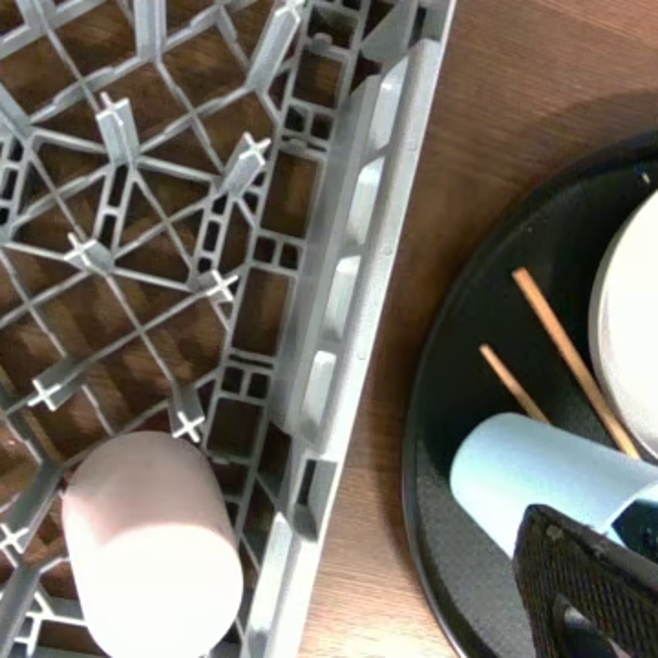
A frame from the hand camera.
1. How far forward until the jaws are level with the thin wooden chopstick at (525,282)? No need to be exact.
Around 23 cm
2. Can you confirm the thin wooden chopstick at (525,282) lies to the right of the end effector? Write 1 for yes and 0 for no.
1
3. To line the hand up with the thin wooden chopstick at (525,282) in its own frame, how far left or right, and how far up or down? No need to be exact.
Right: 16 cm and down: 5 cm
